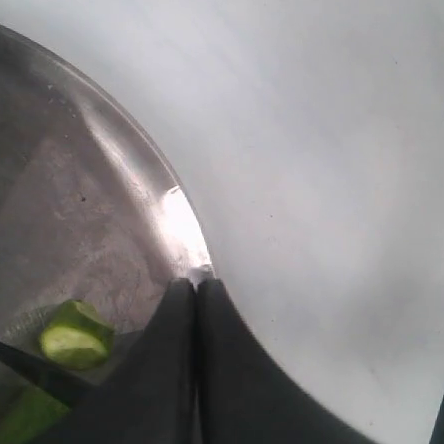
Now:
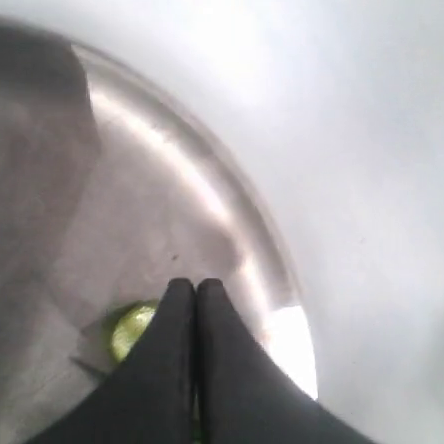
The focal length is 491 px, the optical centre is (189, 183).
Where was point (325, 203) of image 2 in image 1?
[233, 182]
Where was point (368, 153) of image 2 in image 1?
[272, 137]
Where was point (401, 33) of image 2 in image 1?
[299, 30]
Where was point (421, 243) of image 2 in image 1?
[327, 214]
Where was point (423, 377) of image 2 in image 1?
[334, 332]
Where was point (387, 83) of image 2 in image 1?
[288, 75]
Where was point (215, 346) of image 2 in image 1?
on the gripper
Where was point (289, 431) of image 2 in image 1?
on the gripper
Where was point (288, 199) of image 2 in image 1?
[197, 180]
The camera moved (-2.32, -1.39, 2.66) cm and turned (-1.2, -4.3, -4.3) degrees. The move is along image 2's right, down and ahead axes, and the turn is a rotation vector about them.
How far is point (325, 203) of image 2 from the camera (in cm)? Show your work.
Match in image 1: (233, 182)
Lens distortion: small
Corrected for the turn = (233, 182) rotated by (1.2, 4.3, 4.3) degrees = (271, 176)
Parallax in x = 271 - 325 = -54 px
Pixels from centre = 271 - 189 = 82 px
Depth = (focal length × move right - pixels from centre × move ahead) / parallax = (491 × (-2.32) - 82 × 2.66) / (-54) = (-1139.12 - 218.12) / (-54) = -1357.24 / (-54) = 25.1 cm
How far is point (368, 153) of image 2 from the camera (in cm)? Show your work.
Match in image 1: (272, 137)
Lens distortion: small
Corrected for the turn = (272, 137) rotated by (1.2, 4.3, 4.3) degrees = (314, 134)
Parallax in x = 314 - 368 = -54 px
Pixels from centre = 314 - 189 = 125 px
Depth = (focal length × move right - pixels from centre × move ahead) / parallax = (491 × (-2.32) - 125 × 2.66) / (-54) = (-1139.12 - 332.5) / (-54) = -1471.62 / (-54) = 27.3 cm
